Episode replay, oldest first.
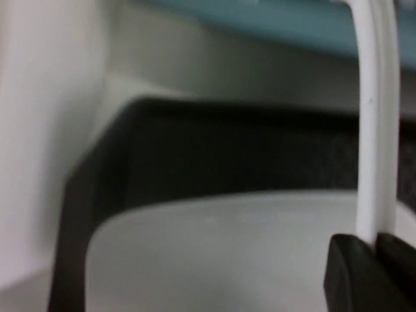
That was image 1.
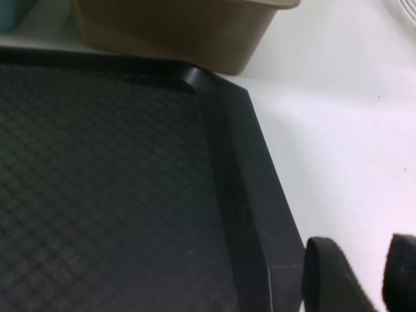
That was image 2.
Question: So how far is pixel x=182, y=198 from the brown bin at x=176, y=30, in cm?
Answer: 16.8 cm

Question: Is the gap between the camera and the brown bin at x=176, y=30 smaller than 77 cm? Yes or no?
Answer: yes

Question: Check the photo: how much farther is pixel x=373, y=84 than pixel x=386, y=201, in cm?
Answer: 11.7 cm

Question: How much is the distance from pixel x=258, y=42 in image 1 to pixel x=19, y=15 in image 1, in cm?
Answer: 15.1 cm

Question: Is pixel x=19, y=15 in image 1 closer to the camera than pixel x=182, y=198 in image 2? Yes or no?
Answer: yes

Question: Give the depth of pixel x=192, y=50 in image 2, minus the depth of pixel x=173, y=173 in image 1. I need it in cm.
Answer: 8.8 cm

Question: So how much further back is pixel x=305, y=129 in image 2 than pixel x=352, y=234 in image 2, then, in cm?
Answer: 7.7 cm

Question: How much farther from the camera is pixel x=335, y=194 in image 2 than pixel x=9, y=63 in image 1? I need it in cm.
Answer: 5.1 cm

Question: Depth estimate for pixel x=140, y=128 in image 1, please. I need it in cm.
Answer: 29.2 cm

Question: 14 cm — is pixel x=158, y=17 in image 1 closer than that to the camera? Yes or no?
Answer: no

